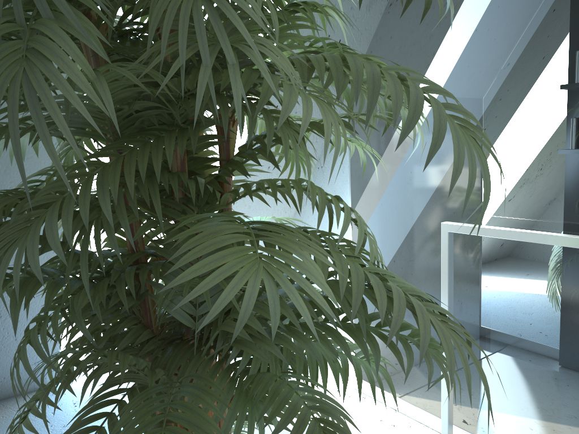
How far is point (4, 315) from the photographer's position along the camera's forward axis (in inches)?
80.3

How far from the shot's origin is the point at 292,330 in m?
0.71

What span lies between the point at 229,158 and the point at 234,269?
0.41 m

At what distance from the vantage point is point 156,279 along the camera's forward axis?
74 cm

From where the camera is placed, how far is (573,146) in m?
1.45

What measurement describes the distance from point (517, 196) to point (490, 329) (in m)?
0.48

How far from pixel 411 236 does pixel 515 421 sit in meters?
0.73

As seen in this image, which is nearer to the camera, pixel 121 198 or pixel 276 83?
pixel 276 83

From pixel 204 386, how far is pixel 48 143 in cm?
38

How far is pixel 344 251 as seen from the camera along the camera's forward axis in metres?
0.72

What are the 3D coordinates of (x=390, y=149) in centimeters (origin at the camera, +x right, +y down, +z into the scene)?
(41, -27, 202)

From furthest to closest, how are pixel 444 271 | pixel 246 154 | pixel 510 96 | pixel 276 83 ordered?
1. pixel 444 271
2. pixel 510 96
3. pixel 246 154
4. pixel 276 83

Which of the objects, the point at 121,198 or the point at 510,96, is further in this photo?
the point at 510,96

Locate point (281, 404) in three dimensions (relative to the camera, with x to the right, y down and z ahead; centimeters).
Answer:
(-1, 24, 64)

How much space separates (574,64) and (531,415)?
1109 mm

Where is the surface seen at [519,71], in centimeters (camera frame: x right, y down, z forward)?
(71, -45, 155)

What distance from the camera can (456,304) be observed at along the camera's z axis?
6.04ft

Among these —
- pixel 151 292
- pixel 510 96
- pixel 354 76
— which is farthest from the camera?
pixel 510 96

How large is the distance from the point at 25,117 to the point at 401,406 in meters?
1.89

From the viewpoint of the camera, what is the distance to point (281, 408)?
64 cm

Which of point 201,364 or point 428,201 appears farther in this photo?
point 428,201

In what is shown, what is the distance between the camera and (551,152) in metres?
1.50

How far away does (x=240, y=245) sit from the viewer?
70cm
